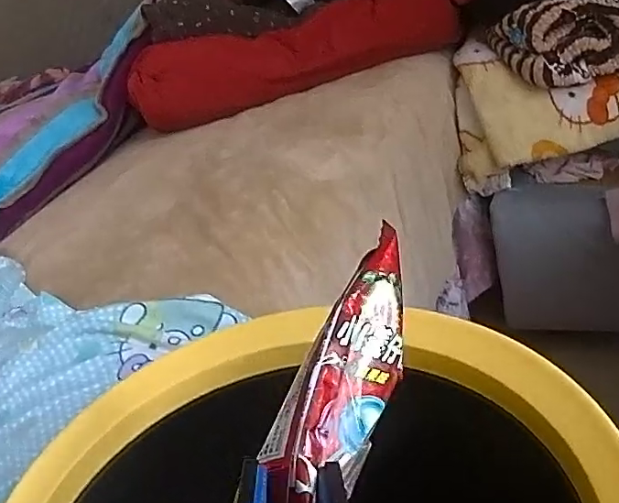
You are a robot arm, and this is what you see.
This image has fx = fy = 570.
(1) Could you estimate how far point (x=503, y=376) is from the camera in meters? Format: JSON
Solution: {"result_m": 0.213}
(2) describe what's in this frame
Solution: A gripper holds a shiny red snack packet over a dark bin with a yellow rim, with a bed covered in a beige sheet, blankets and a long red cushion behind it.
(3) The red snack wrapper at (x=364, y=361) or point (x=590, y=354), which one's closer? Format: JSON
Solution: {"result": "red snack wrapper at (x=364, y=361)"}
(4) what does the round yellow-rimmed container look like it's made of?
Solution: Plastic, by the look of it
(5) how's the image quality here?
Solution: A bit soft and grainy, but readable
